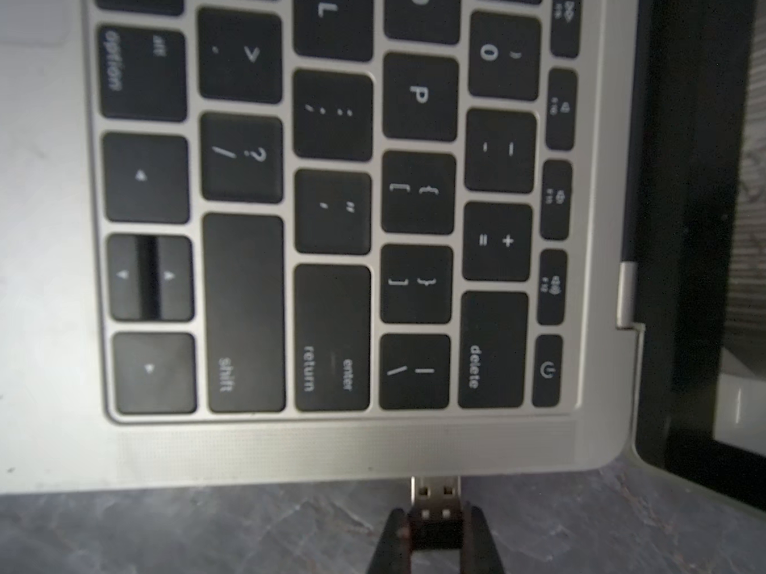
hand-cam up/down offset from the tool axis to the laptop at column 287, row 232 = Up 7 cm.
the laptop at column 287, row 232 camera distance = 8 cm.
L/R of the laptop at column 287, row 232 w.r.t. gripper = Left.
